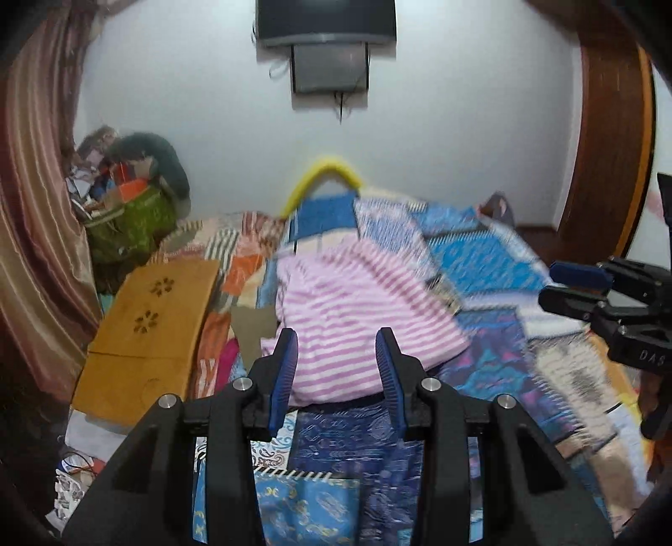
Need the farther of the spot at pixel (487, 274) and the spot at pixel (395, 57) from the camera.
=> the spot at pixel (395, 57)
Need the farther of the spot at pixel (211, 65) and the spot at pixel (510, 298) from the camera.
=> the spot at pixel (211, 65)
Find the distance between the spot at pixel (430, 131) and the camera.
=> 1330 mm
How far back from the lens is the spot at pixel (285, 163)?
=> 1376 mm
